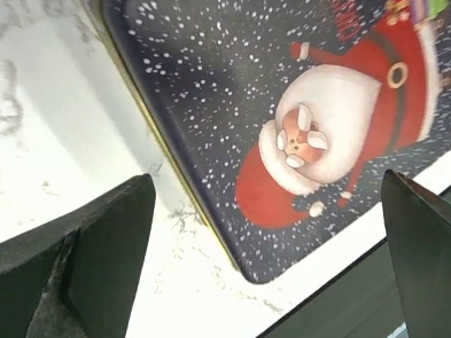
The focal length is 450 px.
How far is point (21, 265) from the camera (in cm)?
7.5
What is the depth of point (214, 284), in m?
0.302
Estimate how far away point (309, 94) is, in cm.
20.3
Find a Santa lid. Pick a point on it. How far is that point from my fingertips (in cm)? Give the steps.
Where the fingertips would meet: at (265, 183), depth ≈ 14.9 cm
Santa lid: at (267, 185), depth ≈ 21.0 cm
Ahead = object depth - fingertip depth = 21.0 - 14.9 = 6.1 cm
Right of the fingertips ≈ 0.1 cm
Down from the fingertips ≈ 0.9 cm
Straight-line distance = sqrt(ahead^2 + right^2 + down^2) = sqrt(6.1^2 + 0.1^2 + 0.9^2) = 6.2 cm
